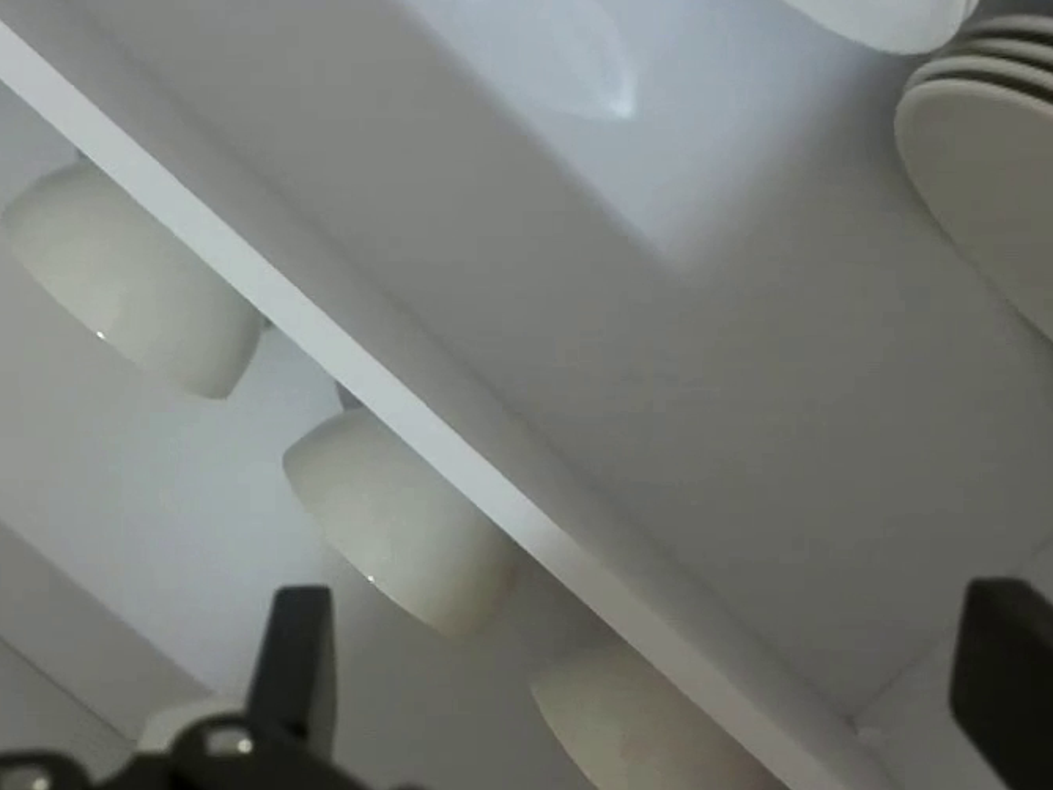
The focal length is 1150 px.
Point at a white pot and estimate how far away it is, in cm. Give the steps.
Pixel: (121, 274)
Opposite edges: (27, 190), (238, 376)
Apparent span = √((238 − 27)² + (376 − 190)²) = 281 px
True span ≈ 12.9 cm
Distance from the camera = focal length × true span / apparent span = 1150 × 12.9 / 281 = 52.8 cm
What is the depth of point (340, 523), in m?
0.538
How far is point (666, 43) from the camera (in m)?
0.622
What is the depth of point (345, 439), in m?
0.559
